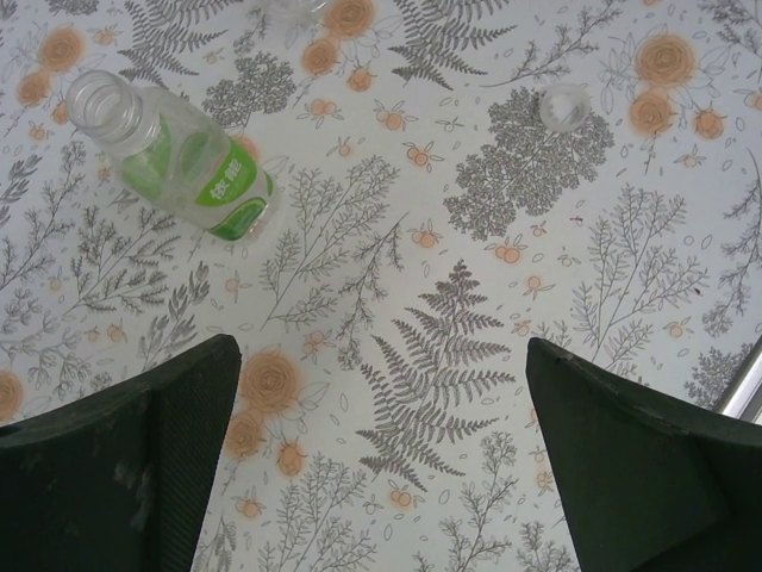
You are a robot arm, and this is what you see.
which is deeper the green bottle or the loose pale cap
the loose pale cap
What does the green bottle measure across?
56 mm
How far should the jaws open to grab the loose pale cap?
34 mm
